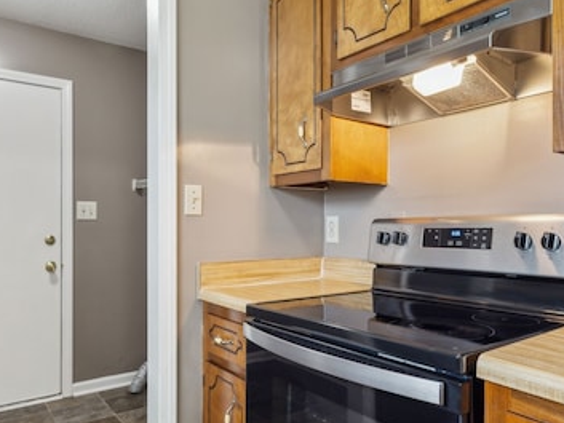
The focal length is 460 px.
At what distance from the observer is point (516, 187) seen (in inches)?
55.2

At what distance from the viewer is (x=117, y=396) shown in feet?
9.88

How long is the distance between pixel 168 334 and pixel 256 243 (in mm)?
504

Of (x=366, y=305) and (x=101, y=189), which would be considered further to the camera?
(x=101, y=189)

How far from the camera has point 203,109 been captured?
179cm

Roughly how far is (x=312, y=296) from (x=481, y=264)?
0.56 meters

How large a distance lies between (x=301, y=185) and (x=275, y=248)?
289 millimetres

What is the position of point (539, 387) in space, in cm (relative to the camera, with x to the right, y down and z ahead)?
(41, 28, 70)

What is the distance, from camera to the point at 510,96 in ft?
4.62

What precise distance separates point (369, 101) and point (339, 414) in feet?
3.64

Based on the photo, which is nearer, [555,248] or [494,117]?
[555,248]

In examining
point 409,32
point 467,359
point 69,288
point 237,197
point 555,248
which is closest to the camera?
point 467,359

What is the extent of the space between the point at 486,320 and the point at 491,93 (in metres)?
0.73

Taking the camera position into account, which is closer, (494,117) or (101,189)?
(494,117)

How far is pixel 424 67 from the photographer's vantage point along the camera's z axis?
1.23 m

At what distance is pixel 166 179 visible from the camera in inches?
65.8

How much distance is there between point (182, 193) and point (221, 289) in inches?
15.0

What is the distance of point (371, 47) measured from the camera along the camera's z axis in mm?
1505

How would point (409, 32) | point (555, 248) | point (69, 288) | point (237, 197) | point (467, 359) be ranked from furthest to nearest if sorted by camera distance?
point (69, 288), point (237, 197), point (409, 32), point (555, 248), point (467, 359)

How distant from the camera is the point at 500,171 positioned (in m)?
1.45

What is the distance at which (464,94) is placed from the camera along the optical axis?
149 cm

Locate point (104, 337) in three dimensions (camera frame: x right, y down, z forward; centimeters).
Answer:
(-119, 86, 316)

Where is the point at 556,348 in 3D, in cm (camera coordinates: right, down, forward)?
(52, 26, 83)
